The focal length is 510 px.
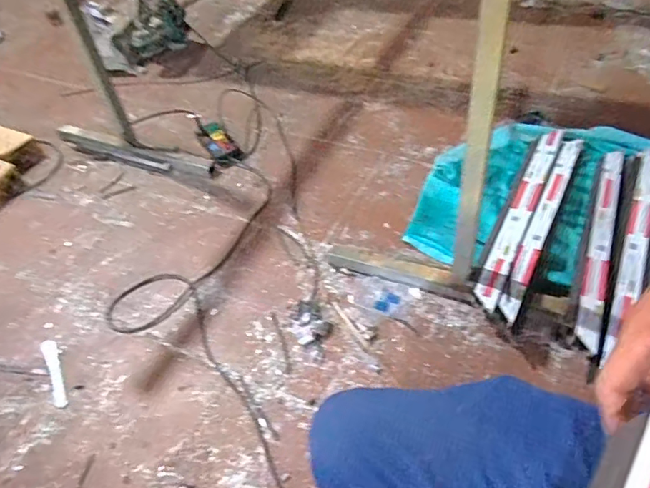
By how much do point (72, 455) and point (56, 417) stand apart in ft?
0.347

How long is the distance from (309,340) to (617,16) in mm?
1875

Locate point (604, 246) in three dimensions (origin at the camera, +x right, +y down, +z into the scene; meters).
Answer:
(0.631, 0.006, 1.125)

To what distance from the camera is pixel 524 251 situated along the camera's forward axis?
113.7cm

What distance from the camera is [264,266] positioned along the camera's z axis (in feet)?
4.290

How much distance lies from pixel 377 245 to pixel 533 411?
0.859 meters

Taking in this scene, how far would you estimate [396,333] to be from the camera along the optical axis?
1.113m

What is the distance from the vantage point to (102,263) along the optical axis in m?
1.378

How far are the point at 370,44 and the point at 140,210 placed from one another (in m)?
1.135

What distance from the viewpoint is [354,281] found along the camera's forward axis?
1.231 metres

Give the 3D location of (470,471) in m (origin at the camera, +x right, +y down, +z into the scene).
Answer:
(0.126, 0.195, 0.434)

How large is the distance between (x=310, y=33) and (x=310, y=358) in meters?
1.547

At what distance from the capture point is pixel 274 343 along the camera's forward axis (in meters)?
1.143

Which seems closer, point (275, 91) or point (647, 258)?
point (647, 258)

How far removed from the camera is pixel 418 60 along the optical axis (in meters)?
1.867

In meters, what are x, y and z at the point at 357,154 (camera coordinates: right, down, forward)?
(0.103, -0.276, 1.576)

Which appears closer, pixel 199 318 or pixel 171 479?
pixel 171 479

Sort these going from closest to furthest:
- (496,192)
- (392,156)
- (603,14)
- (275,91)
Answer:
(496,192) < (392,156) < (275,91) < (603,14)

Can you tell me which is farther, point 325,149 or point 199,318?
point 325,149

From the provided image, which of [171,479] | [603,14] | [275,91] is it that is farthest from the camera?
[603,14]

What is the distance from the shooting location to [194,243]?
1403 mm

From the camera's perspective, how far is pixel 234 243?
1386 millimetres

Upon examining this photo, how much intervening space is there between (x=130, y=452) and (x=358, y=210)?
789mm
